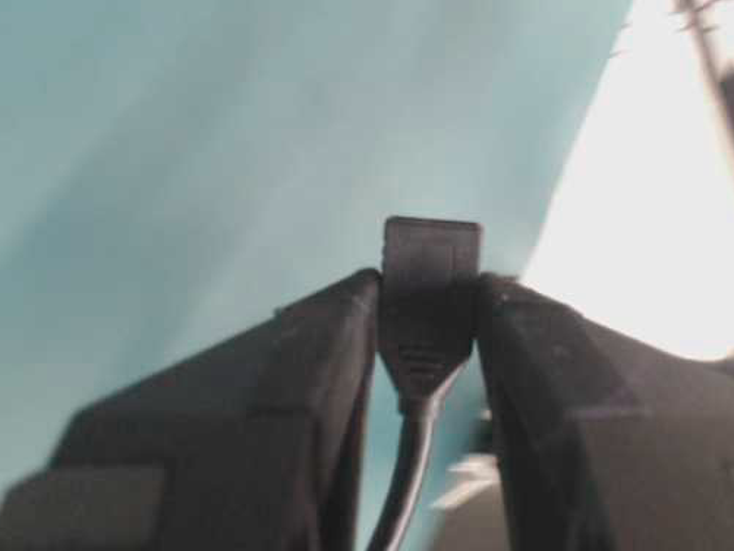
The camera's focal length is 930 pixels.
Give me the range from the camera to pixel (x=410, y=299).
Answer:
0.157 m
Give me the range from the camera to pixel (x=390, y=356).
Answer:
0.158 m
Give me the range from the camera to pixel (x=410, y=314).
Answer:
0.157 m
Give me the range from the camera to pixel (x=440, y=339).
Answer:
0.157 m
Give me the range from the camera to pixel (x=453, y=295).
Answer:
0.156 m
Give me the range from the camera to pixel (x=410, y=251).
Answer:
0.156 m
